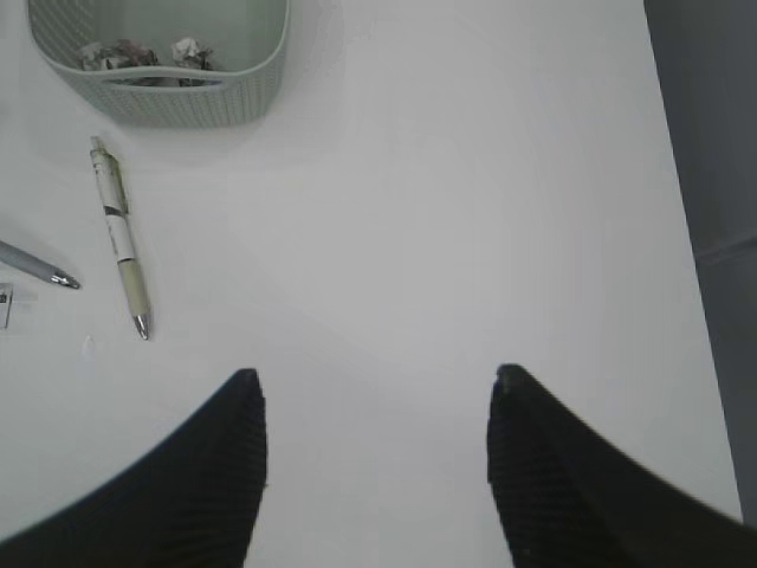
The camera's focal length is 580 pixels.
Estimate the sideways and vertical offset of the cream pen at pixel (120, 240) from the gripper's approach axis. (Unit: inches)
6.6 inches left / 3.1 inches down

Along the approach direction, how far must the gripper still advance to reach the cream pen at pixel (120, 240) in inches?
10.7 inches

